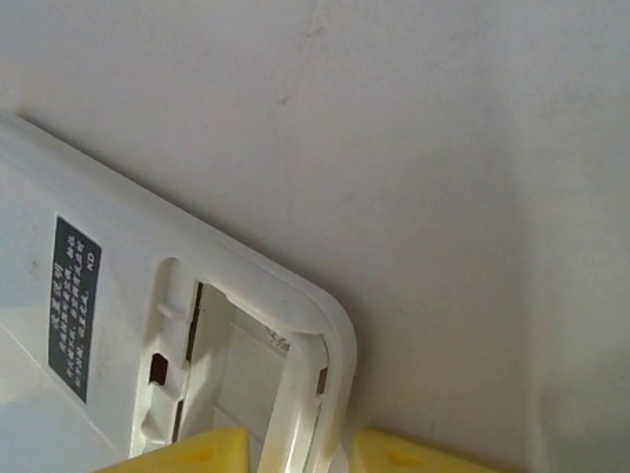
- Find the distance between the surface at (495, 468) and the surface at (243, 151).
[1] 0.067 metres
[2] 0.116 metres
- 1
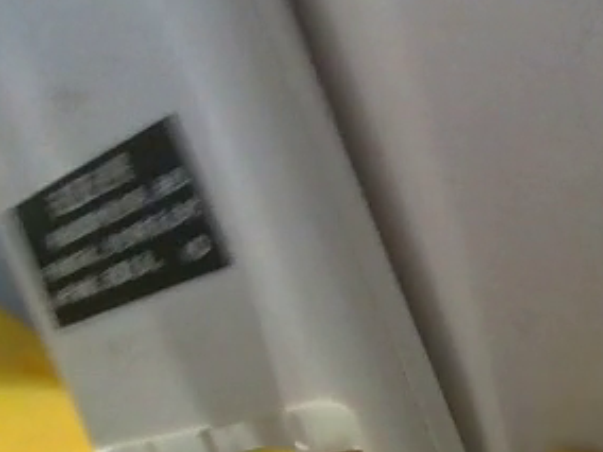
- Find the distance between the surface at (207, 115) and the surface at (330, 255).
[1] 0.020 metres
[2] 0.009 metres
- 1
